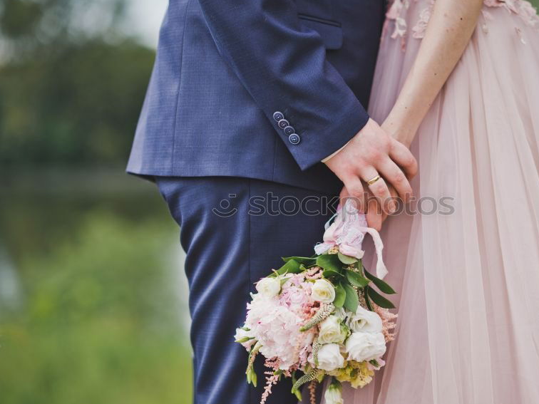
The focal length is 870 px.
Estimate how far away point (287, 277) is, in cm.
129.7
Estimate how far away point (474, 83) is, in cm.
142.6
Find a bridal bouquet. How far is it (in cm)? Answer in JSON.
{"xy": [322, 313], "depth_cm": 126.6}
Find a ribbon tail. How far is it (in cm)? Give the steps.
Pixel: (378, 253)
Edges: (373, 228), (383, 278)
Size in pixels = √((383 − 373)² + (278 − 228)²) = 51 px
Real size ≈ 7.7 cm
Depth = focal length × real size / size in pixels = 870 × 7.7 / 51 = 131.4 cm
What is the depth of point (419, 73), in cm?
138.2
